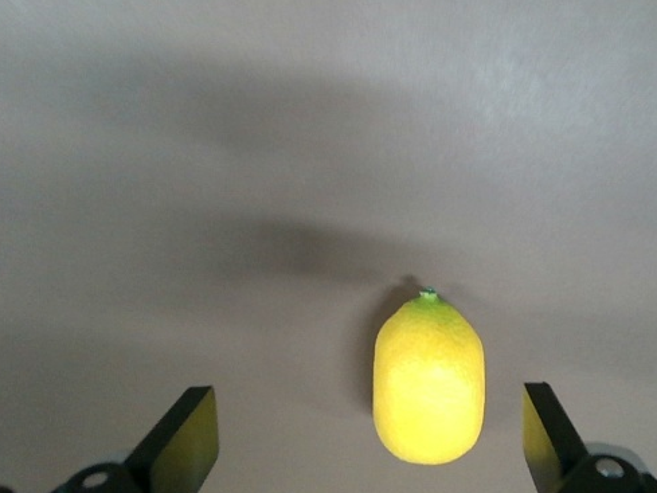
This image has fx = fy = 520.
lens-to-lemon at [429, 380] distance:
23.6 cm.
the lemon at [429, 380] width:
5.4 cm.
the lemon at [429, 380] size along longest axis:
8.4 cm.
